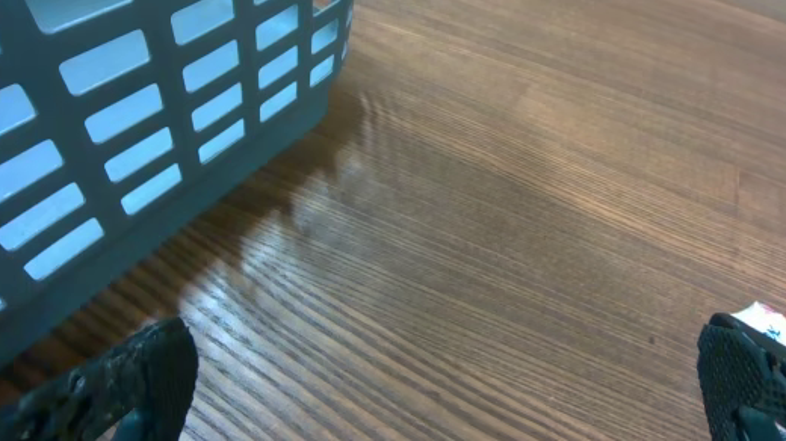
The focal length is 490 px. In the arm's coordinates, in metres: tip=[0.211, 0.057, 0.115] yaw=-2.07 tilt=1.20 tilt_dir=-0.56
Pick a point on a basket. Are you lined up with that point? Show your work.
Basket: pixel (157, 8)
Spot straight below the gripper: below the picture
Gap right in the picture ≈ -0.092 m
Gap up in the picture ≈ 0.100 m
Picture right, in the arm's axes = (cos(yaw), sin(yaw)) = (cos(-2.07), sin(-2.07)) = (-0.479, -0.878)
Picture up, in the arm's axes = (-sin(yaw), cos(yaw)) = (0.878, -0.479)
Move = gap right × picture right + gap up × picture up = -0.092 × (-0.479, -0.878) + 0.100 × (0.878, -0.479) = (0.132, 0.033) m
Goal = tip + move = (0.211, 0.057) + (0.132, 0.033) = (0.343, 0.090) m
Distance to move = √(0.132² + 0.033²) = 0.136 m
Lined up (within 0.02 m)? 0.136 ≥ 0.02, so no
